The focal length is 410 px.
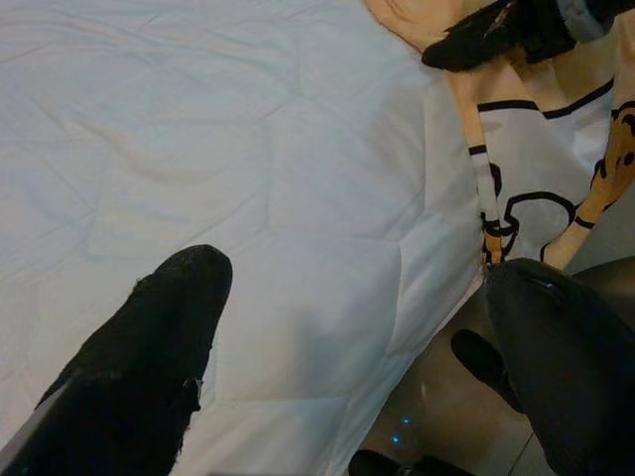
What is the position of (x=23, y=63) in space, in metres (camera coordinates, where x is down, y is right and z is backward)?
(-0.147, -0.249, -0.334)

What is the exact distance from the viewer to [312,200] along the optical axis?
0.272m

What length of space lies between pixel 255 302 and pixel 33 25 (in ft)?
1.087

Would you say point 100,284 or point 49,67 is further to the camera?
point 49,67

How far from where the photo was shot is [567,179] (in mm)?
342

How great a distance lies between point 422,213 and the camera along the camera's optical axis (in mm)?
291

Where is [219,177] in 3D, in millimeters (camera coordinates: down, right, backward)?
(-43, -70, -277)

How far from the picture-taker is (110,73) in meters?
0.324

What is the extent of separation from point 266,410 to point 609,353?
20.4cm

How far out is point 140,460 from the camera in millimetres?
61

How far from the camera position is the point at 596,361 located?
6.7 cm

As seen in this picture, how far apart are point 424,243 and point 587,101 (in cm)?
18.4

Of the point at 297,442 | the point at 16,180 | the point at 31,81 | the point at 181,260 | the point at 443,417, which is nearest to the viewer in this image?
the point at 181,260

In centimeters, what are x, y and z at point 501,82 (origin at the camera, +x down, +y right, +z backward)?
(-11.9, 13.5, -30.4)

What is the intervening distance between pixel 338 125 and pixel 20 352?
244 mm

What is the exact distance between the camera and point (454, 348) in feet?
2.815

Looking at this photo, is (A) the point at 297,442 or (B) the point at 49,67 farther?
(B) the point at 49,67

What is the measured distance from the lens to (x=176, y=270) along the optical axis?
0.086m

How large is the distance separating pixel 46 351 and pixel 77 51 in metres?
0.252

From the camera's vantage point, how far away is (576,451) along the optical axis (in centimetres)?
6.8

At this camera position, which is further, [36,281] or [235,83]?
[235,83]

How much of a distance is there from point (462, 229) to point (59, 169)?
0.297 metres

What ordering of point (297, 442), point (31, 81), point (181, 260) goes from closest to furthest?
point (181, 260) → point (297, 442) → point (31, 81)
